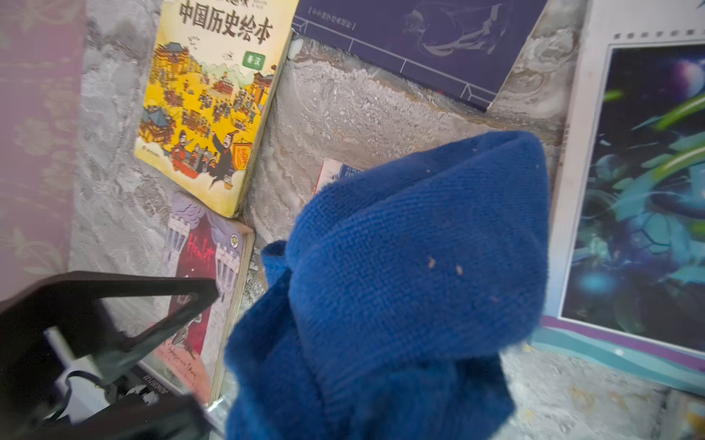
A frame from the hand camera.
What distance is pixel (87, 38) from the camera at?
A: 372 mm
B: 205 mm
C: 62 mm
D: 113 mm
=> A
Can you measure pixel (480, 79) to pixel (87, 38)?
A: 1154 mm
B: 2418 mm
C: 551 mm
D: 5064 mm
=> C
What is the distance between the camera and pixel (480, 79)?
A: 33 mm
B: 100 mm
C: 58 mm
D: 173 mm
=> D
